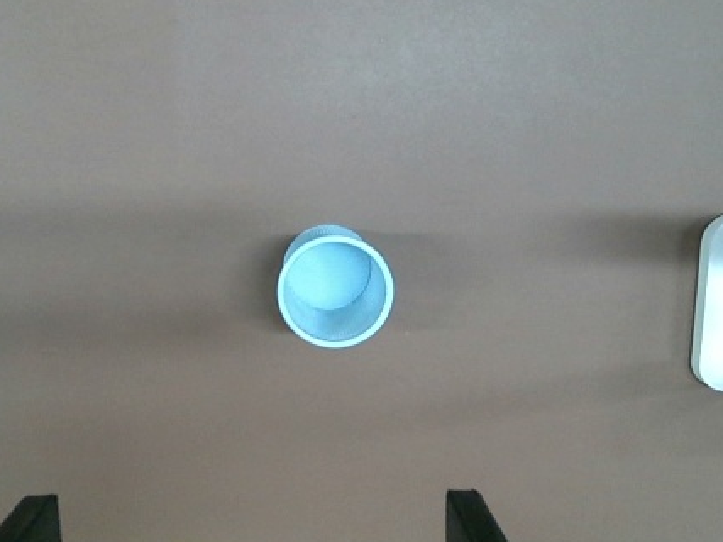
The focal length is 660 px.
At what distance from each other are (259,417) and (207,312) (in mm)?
117

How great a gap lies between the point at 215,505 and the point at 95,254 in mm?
278

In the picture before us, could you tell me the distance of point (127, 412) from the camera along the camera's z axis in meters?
0.618

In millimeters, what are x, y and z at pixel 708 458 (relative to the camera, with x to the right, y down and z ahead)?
(343, 186, 686)

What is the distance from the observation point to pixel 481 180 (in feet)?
1.969

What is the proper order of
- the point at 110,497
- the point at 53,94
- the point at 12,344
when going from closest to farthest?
the point at 53,94 → the point at 12,344 → the point at 110,497

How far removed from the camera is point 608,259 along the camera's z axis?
629mm

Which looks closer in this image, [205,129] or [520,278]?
[205,129]

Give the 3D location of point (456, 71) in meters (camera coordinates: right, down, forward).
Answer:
(0.081, -0.173, 0.576)

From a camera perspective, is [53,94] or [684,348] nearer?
[53,94]

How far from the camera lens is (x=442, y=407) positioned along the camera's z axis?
2.123 ft

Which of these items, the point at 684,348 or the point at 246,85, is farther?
the point at 684,348

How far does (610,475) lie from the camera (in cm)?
68.0

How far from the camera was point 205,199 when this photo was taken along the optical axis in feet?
1.901

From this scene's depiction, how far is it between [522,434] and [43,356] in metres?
0.470

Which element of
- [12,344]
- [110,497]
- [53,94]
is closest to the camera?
[53,94]

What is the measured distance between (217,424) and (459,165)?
1.099ft

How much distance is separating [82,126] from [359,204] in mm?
256

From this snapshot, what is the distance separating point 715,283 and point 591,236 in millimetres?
120

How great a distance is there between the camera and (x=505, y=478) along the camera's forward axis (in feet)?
2.199

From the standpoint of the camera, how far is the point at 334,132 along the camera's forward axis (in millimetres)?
578

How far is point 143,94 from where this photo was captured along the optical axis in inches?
21.78

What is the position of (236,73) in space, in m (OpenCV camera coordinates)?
(-0.109, -0.171, 0.558)
